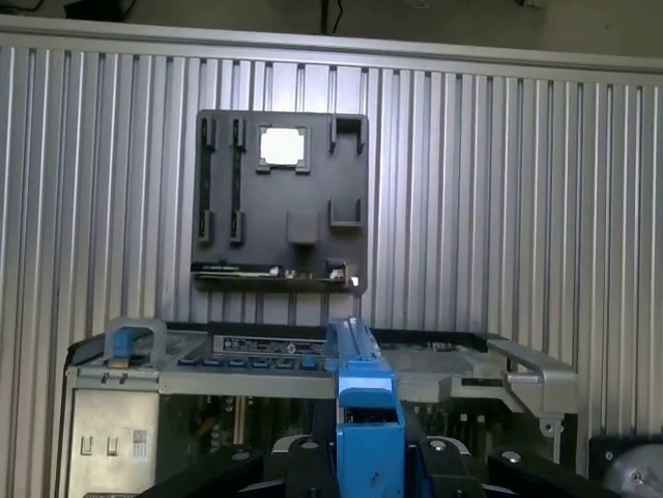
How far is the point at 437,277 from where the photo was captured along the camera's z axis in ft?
1.644

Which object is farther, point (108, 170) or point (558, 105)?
point (558, 105)

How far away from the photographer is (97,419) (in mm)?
317

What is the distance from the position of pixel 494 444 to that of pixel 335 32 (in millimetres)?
1329

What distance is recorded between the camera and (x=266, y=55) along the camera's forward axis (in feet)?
1.623

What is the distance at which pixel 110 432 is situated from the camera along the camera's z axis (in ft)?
1.042

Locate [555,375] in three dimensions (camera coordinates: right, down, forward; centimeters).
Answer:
(18.7, 10.1, 33.7)

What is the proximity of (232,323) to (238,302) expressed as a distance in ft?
0.086

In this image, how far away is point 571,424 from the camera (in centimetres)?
33.4

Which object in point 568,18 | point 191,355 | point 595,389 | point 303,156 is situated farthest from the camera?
point 568,18

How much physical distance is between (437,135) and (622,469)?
0.466m

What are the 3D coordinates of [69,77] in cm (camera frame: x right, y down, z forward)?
(-31.2, -21.1, 48.1)

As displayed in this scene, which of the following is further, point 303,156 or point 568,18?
point 568,18

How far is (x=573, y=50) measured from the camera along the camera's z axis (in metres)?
1.424

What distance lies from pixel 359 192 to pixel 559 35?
55.14 inches

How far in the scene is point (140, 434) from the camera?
0.319 m

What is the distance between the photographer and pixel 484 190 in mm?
507

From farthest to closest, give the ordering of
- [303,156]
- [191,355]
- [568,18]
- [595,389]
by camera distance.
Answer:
[568,18], [595,389], [303,156], [191,355]

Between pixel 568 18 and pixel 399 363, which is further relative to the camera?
pixel 568 18

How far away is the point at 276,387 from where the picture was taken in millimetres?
321

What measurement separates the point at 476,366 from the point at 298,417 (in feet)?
0.712

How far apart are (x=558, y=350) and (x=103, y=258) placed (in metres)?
0.567

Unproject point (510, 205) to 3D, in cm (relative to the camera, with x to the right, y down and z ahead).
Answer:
(22.4, -6.0, 50.7)
